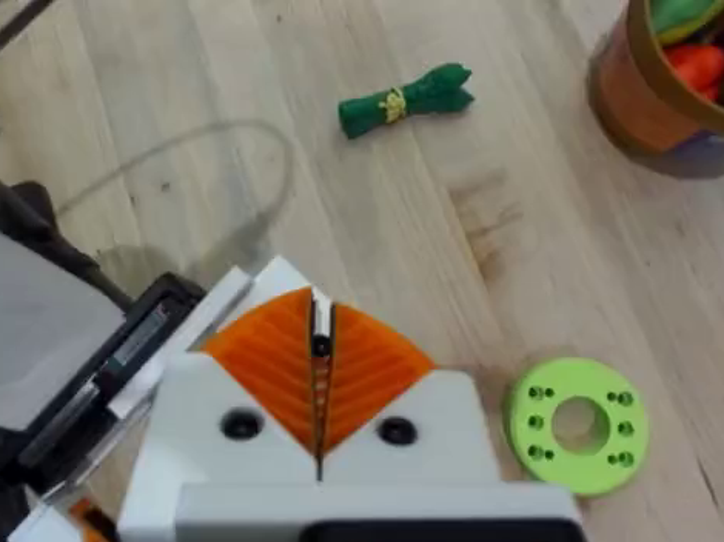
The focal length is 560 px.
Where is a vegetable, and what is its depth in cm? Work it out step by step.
Position in the image: (407, 99)
Opposite edges: (337, 116), (463, 85)
Size in pixels = √((463 − 337)² + (116 − 85)²) = 130 px
Real size ≈ 9.4 cm
Depth = focal length × real size ÷ size in pixels = 560 × 9.4 ÷ 130 = 40.5 cm
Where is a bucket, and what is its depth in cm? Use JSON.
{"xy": [646, 85], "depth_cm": 34.8}
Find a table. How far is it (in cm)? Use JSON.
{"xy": [576, 277], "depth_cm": 40.6}
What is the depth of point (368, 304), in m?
0.410
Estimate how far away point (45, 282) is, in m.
0.188
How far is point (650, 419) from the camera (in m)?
0.388
